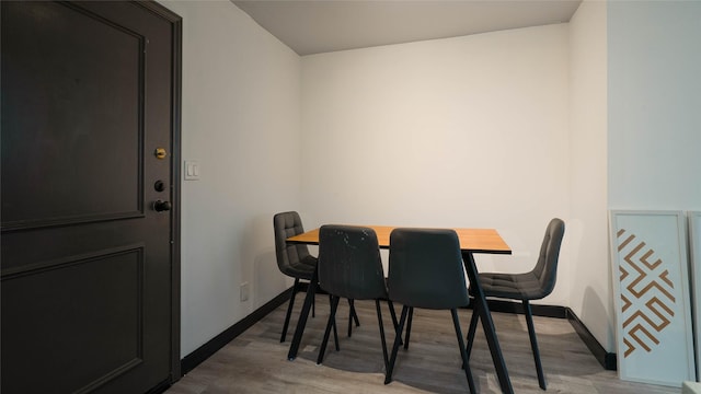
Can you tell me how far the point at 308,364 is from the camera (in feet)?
6.62

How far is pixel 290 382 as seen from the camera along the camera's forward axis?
184cm

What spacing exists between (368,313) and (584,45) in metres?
2.70

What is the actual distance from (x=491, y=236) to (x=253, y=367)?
1759 mm

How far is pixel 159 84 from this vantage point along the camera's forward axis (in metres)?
1.72

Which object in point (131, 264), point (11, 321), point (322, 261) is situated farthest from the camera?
point (322, 261)

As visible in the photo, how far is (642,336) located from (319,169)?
2787 millimetres

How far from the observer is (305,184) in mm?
3463

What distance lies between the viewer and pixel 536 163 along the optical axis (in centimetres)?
278

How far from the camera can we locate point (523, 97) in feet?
9.20

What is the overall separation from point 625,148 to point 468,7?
1490 mm

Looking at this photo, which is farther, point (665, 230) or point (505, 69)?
point (505, 69)

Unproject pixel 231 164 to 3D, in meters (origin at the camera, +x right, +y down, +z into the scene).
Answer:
(-0.88, -0.24, 2.37)

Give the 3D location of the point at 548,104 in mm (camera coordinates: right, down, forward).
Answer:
(1701, -796, 2744)

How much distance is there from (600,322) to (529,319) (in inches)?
25.6

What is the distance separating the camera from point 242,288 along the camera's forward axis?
8.16 feet

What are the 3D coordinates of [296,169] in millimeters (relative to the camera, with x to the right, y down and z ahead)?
(-580, -299, 3410)

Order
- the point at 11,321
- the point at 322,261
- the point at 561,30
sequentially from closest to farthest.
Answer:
the point at 11,321 → the point at 322,261 → the point at 561,30

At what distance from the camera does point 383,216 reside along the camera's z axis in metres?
3.19

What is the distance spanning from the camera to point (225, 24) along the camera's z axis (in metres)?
2.28

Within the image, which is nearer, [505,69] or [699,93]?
[699,93]

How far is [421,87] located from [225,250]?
2.28m
